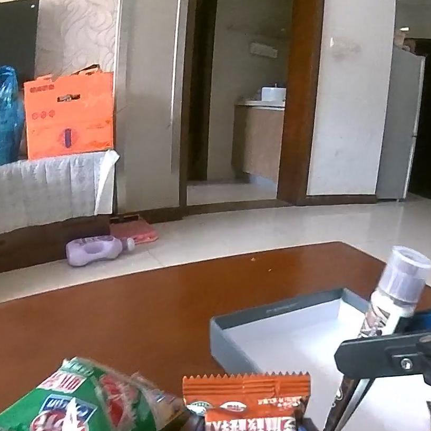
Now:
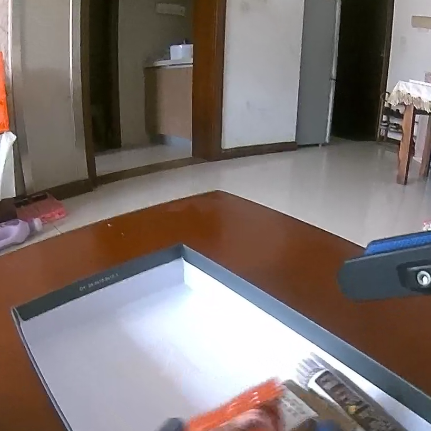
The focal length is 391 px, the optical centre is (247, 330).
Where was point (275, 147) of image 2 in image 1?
[357, 198]
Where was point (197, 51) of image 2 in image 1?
[290, 95]
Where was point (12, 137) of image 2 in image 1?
[115, 156]
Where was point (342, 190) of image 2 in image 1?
[419, 248]
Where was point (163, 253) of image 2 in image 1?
[327, 294]
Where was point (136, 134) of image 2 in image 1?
[222, 169]
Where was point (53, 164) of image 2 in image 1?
[147, 187]
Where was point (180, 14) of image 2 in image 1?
[272, 56]
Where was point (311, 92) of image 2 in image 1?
[393, 147]
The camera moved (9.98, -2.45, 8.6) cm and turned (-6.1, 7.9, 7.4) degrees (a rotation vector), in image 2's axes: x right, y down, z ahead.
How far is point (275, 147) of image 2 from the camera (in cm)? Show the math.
Match in image 1: (357, 198)
Lens distortion: too large to triangulate
Depth by eye: about 309.8 cm
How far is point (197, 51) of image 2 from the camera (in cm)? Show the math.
Match in image 1: (290, 95)
Lens distortion: too large to triangulate
Depth by eye: about 230.8 cm
